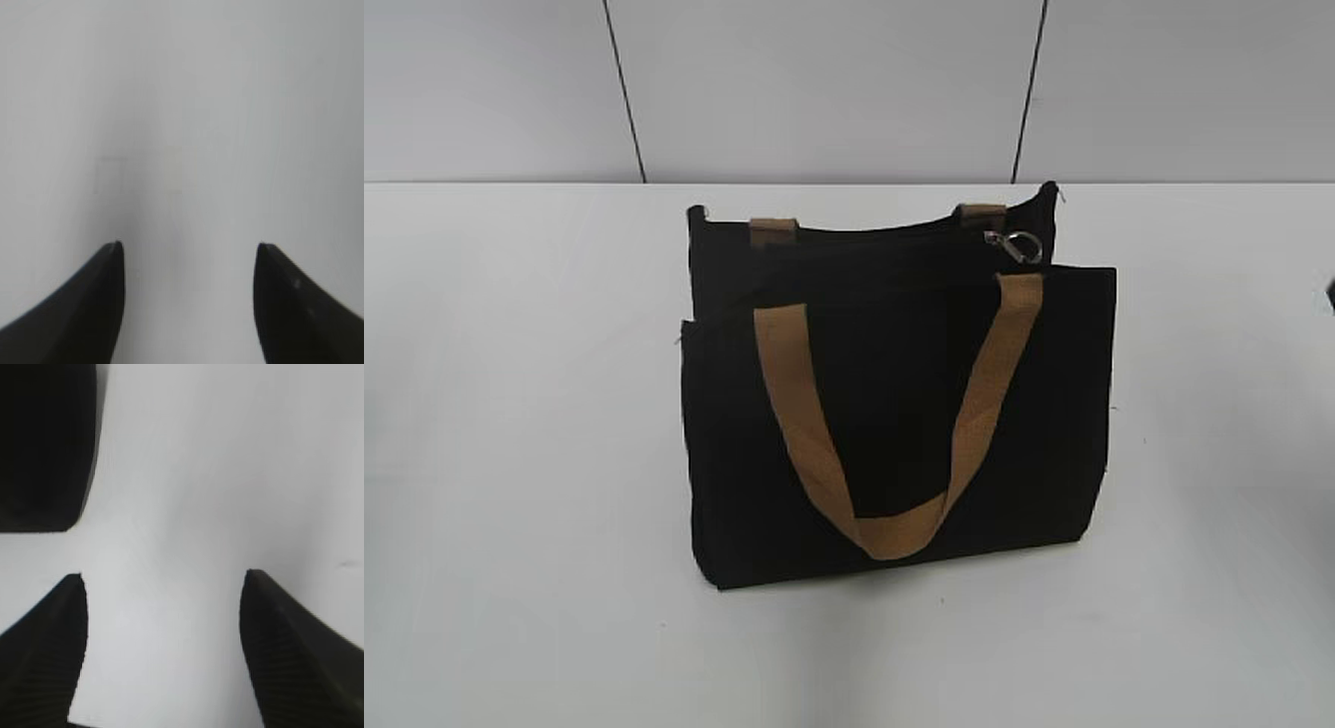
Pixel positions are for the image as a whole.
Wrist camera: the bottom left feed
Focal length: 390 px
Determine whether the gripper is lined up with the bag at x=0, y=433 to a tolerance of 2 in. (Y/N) N
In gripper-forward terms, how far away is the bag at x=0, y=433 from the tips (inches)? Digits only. 4.5
